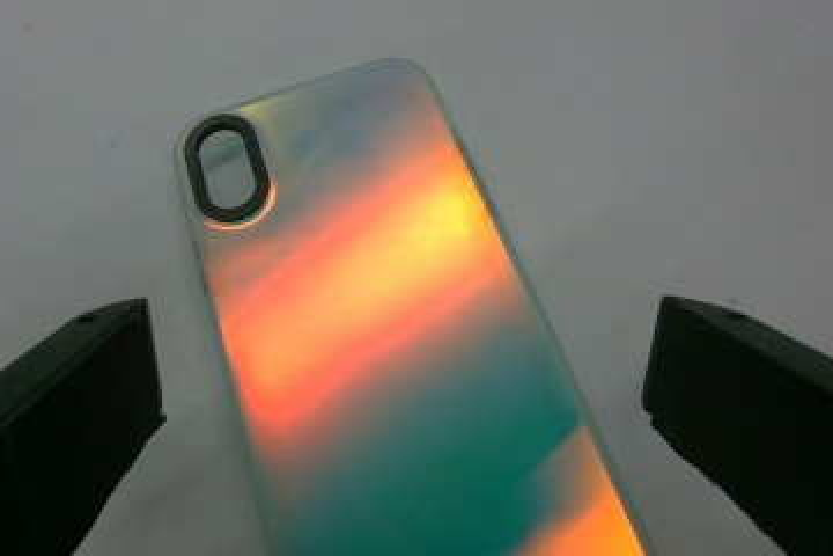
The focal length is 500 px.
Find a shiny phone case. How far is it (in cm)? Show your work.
Position in the image: (380, 337)
Opposite edges: (235, 395), (537, 298)
Size in pixels = sqrt((537 - 235)**2 + (395 - 298)**2) = 317 px
Physical size ~ 8.0 cm
Depth = focal length * physical size / size in pixels = 500 * 8.0 / 317 = 12.6 cm
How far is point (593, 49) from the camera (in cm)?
15.8
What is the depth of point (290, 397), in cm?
12.2
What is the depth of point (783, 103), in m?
0.150
